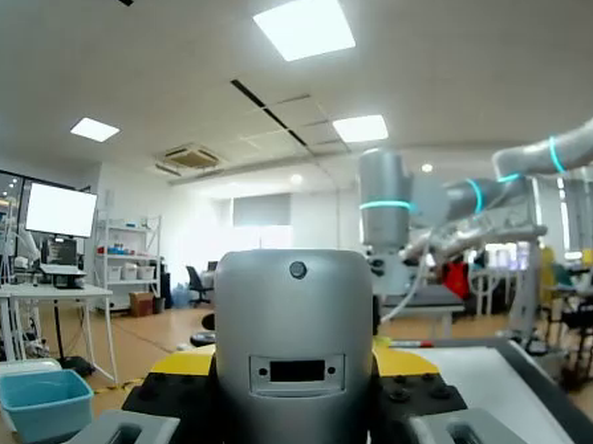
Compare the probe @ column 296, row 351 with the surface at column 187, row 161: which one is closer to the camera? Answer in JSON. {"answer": "probe @ column 296, row 351"}
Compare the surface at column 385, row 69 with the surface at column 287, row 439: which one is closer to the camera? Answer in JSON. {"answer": "surface at column 287, row 439"}
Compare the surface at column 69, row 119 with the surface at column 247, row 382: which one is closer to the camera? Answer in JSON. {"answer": "surface at column 247, row 382"}
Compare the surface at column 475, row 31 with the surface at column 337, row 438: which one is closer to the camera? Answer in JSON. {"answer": "surface at column 337, row 438"}
